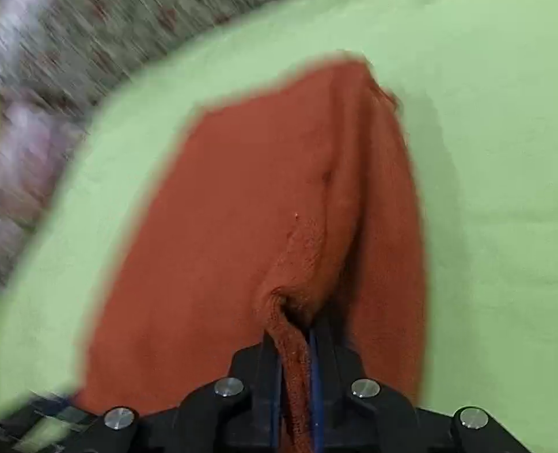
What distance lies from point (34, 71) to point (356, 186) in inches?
30.32

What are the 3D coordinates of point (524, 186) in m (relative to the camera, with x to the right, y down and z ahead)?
(0.121, -0.020, 0.144)

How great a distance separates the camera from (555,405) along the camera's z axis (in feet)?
0.285

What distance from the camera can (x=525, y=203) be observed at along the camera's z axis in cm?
14.0

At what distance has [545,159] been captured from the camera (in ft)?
0.470

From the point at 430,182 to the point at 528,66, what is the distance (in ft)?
0.391

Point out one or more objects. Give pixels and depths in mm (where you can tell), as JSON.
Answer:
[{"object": "rust-orange cloth", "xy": [250, 216]}, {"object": "green sheet", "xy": [555, 136], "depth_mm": 145}]

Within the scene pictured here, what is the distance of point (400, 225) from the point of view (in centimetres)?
15.1

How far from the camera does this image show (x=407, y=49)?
0.864ft

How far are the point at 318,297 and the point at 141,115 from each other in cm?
50.7

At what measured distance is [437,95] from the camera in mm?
216

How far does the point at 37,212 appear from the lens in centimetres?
59.7

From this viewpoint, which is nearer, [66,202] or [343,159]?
[343,159]

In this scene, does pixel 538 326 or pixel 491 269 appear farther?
pixel 491 269

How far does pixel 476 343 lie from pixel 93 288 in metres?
0.361

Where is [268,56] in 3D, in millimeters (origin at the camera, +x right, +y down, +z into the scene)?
(-14, -205, 392)

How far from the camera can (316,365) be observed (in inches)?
3.43

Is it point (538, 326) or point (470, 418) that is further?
point (538, 326)
